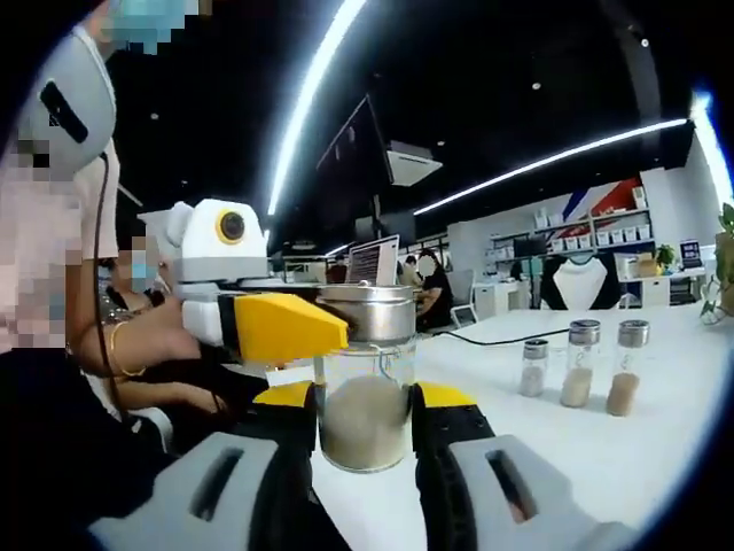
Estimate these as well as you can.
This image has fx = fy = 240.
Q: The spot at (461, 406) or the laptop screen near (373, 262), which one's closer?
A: the spot at (461, 406)
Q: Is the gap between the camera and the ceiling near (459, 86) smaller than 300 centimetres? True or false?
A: true
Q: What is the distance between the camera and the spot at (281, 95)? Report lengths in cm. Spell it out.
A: one hundred eighty-five centimetres
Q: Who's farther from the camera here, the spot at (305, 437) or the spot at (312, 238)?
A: the spot at (312, 238)
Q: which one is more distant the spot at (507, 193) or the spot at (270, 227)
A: the spot at (270, 227)
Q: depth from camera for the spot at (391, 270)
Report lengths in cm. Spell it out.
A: eighty-two centimetres
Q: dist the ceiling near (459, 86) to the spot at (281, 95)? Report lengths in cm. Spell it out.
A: one hundred eighty-two centimetres
